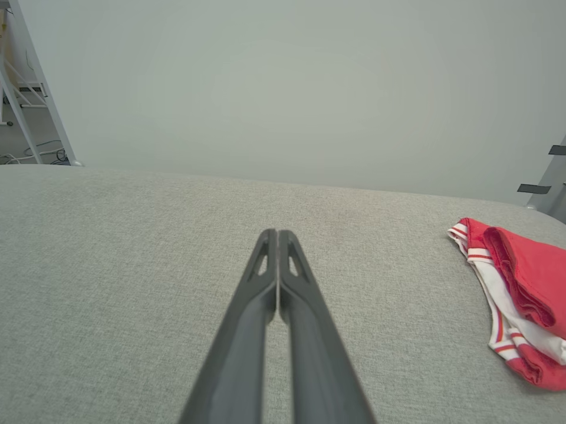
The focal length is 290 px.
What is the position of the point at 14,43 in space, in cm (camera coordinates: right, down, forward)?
(-218.8, -138.0, 212.6)

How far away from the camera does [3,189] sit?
41.8cm

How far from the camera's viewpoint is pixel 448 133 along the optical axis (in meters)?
0.612

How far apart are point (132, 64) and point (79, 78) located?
0.161 m

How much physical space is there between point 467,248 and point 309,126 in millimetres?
417

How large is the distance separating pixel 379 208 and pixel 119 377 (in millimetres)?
355

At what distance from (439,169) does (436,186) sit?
43mm

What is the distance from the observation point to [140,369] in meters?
0.208

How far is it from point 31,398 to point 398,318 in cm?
29.1

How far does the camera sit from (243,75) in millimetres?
601

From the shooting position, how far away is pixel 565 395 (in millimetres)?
210

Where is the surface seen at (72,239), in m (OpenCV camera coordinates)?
(-0.247, 0.032, 0.320)

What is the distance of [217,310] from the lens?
251 mm

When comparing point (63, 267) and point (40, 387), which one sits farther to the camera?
point (63, 267)

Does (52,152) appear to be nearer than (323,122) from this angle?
No

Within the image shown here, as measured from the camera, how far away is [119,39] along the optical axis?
1.950ft

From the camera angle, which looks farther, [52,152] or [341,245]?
[52,152]

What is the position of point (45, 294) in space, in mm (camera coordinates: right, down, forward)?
(-226, 79, 256)

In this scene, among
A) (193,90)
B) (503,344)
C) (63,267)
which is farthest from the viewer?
(193,90)

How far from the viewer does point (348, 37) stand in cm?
53.9

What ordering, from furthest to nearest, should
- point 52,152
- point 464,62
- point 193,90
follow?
point 52,152 > point 193,90 > point 464,62

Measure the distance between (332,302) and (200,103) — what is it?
55.9 cm

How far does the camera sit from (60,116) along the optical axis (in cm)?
72.6
